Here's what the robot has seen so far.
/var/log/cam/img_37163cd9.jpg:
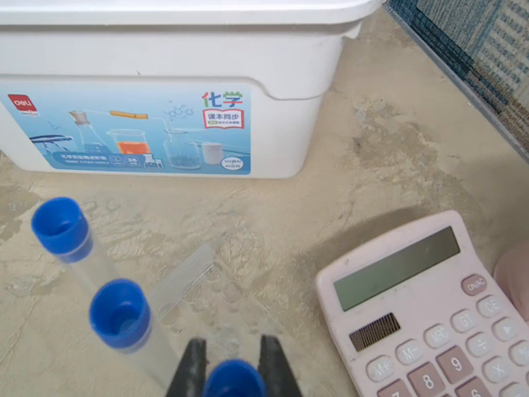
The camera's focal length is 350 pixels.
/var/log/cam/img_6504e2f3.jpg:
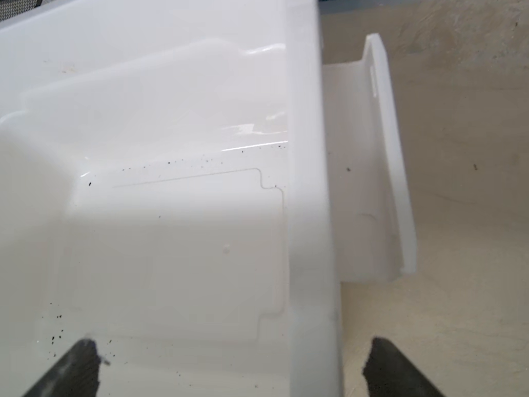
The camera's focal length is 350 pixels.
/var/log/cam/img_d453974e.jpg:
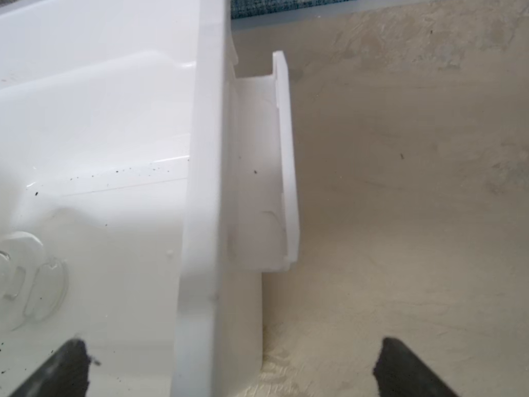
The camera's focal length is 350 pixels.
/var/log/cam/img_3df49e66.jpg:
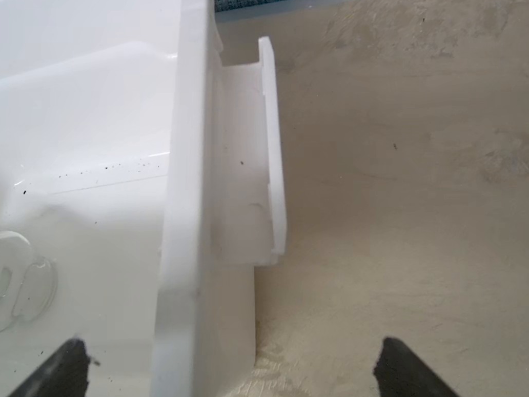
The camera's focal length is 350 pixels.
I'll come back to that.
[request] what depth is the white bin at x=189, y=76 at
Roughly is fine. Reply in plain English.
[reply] In camera coordinates, the white bin at x=189, y=76 has a depth of 133 mm.
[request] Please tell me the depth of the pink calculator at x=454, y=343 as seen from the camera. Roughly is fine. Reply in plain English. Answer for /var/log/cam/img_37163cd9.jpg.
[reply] In camera coordinates, the pink calculator at x=454, y=343 has a depth of 237 mm.
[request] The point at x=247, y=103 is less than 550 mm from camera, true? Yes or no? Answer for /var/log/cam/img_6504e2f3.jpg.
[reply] Yes
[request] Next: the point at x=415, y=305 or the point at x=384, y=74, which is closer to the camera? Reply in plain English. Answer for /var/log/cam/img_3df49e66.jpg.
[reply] Of the point at x=415, y=305 and the point at x=384, y=74, the lower depth value goes to the point at x=415, y=305.
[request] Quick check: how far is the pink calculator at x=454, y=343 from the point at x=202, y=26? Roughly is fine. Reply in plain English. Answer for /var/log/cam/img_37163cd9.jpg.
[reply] The distance of the pink calculator at x=454, y=343 from the point at x=202, y=26 is about 235 mm.
